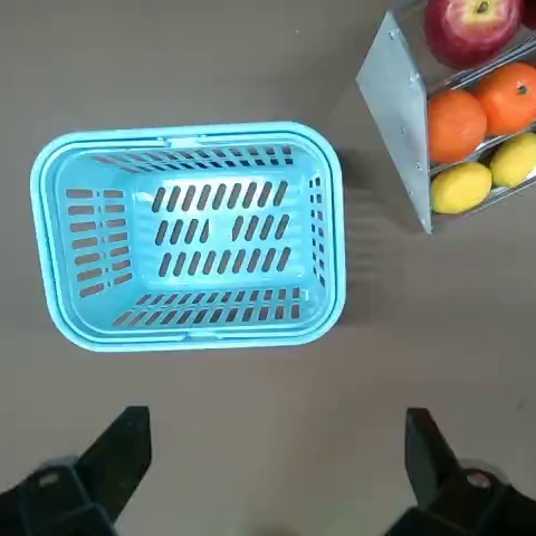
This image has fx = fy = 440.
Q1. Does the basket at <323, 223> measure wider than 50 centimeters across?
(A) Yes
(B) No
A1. B

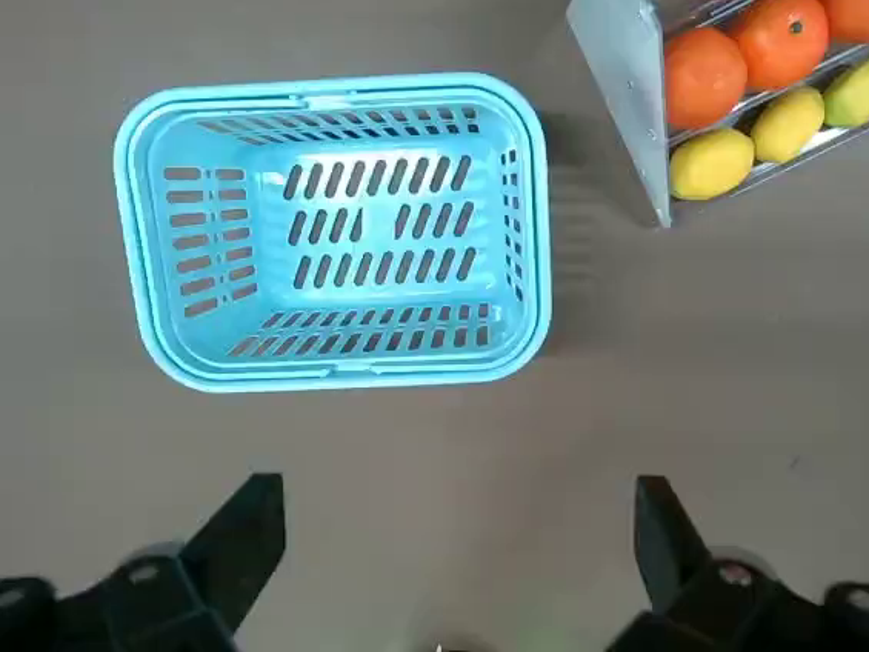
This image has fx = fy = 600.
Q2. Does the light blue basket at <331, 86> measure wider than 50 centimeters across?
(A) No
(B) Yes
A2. A

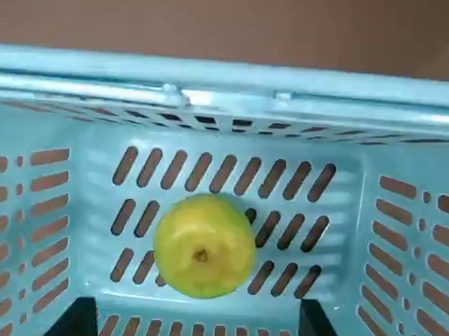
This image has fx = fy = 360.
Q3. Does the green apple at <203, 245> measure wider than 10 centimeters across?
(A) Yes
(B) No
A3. B

